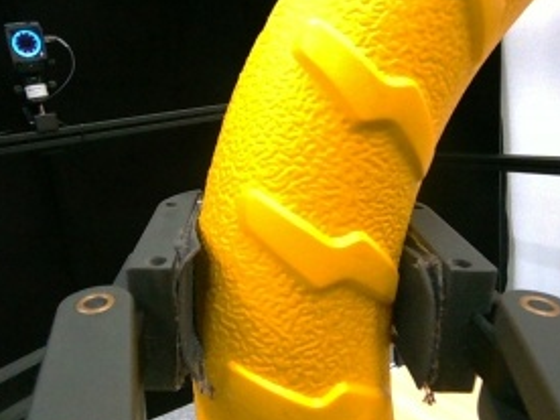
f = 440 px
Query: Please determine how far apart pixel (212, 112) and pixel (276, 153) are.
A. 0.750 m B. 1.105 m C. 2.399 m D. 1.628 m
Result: B
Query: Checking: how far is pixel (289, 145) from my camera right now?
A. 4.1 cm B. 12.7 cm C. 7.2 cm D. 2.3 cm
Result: C
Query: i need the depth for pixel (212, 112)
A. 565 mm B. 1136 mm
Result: B
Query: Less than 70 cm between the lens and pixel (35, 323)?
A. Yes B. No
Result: B
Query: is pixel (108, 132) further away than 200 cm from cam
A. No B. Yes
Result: A
